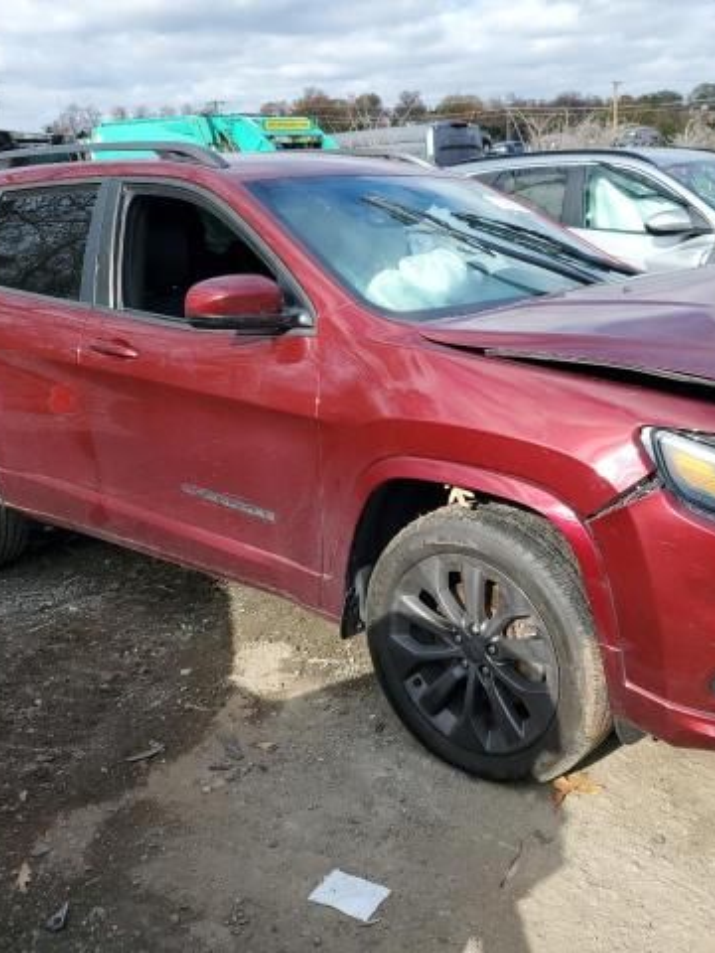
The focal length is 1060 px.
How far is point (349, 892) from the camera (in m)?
2.736
